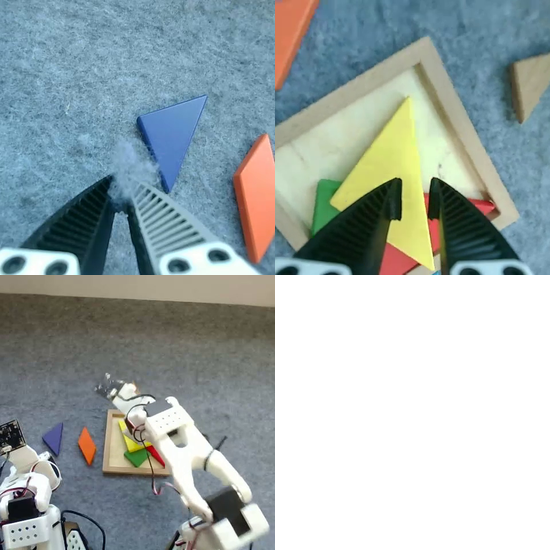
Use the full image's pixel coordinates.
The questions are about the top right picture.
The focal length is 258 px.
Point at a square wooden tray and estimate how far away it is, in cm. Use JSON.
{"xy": [450, 109], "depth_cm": 13.6}
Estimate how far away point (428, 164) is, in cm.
14.7
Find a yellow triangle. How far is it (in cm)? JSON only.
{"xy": [394, 160], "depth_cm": 13.5}
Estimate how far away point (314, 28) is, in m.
0.126
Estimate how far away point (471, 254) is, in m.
0.079
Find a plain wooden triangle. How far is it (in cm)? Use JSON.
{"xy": [531, 77], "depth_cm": 13.8}
